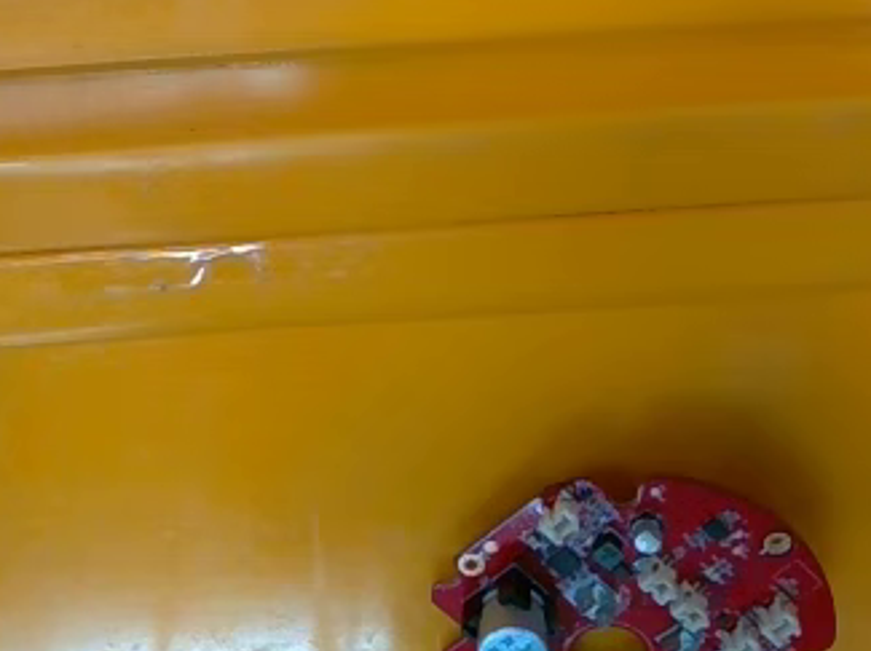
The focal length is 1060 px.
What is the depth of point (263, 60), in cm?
21.1
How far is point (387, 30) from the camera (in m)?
0.210
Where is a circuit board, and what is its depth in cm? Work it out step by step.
Location: (703, 590)
Edges: (463, 630), (835, 618)
Span in pixels = sqrt((835 - 463)**2 + (630 - 618)**2) = 372 px
Physical span ~ 8.7 cm
Depth = focal length * physical span / span in pixels = 1060 * 8.7 / 372 = 24.8 cm
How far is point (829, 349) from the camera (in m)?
0.235
